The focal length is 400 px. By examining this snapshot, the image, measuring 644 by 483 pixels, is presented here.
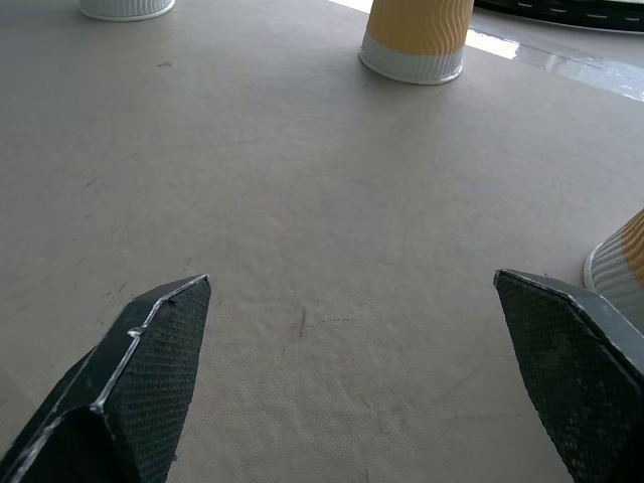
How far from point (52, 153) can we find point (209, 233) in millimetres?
99

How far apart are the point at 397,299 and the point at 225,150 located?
114 millimetres

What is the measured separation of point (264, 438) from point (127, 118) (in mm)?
181

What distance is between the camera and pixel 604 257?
5.99 inches

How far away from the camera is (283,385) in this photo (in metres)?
0.122

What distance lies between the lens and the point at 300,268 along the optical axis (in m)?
0.152

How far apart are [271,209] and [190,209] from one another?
34mm

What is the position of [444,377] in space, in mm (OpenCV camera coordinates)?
(40, 43, 125)

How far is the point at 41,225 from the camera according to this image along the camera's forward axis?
0.161m

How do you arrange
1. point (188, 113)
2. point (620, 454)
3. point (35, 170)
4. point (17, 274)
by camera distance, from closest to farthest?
point (620, 454) → point (17, 274) → point (35, 170) → point (188, 113)

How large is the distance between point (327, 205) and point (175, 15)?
0.759ft

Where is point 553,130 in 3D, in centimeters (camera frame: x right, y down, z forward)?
(13.4, -6.3, 22.4)

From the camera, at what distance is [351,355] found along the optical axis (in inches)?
5.08

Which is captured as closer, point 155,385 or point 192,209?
point 155,385

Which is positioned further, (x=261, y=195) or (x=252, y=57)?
(x=252, y=57)

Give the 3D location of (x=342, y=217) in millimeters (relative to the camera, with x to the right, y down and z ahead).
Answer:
(11, -10, 170)

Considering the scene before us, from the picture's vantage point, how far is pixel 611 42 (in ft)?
1.122

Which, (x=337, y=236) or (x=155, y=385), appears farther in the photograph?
(x=337, y=236)

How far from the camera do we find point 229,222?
166 mm

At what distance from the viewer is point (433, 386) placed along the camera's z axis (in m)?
0.123

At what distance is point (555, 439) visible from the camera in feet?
0.248

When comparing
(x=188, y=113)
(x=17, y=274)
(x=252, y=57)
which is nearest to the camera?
(x=17, y=274)

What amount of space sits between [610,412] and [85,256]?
0.164 metres
